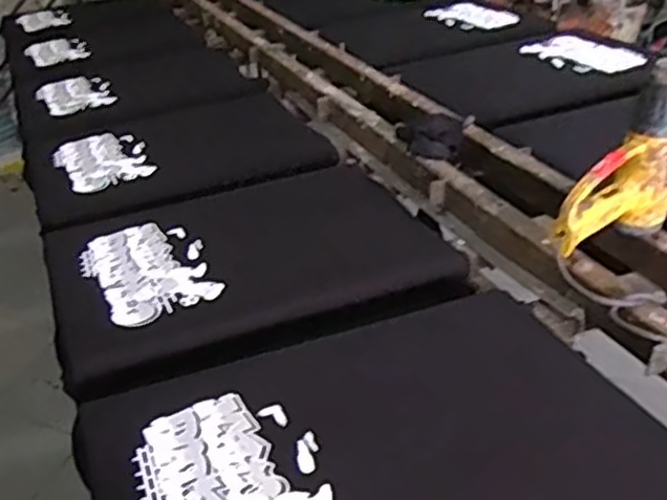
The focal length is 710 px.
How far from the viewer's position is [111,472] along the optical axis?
78.3cm

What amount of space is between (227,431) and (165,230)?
565 millimetres

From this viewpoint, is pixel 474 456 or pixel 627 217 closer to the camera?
pixel 474 456

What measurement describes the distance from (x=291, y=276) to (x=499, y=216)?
0.369m

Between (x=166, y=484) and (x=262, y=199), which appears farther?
(x=262, y=199)

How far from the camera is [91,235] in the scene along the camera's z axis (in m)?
1.294

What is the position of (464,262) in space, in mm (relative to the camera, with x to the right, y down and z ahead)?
(206, 21, 1188)

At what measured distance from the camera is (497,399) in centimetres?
79.1

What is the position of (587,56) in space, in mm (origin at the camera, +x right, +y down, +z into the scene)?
(688, -531, 2100)

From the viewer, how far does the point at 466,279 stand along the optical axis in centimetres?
119.1

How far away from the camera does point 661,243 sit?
3.653 ft

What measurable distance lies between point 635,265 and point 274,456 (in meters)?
0.646

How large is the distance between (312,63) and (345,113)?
38.6 cm

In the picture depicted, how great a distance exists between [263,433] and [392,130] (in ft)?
2.781

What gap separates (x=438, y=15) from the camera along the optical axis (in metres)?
2.624

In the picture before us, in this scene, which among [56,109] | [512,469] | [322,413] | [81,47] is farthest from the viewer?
[81,47]

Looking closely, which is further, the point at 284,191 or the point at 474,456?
the point at 284,191

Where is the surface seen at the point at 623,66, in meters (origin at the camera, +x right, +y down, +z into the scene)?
(0.764, -0.488, 2.054)

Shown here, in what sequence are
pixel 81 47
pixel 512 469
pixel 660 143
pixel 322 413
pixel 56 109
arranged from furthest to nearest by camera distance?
1. pixel 81 47
2. pixel 56 109
3. pixel 660 143
4. pixel 322 413
5. pixel 512 469

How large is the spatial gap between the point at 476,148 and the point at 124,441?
0.918m

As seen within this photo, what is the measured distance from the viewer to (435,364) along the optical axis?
0.834m

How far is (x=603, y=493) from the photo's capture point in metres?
0.708

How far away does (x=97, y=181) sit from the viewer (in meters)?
1.523
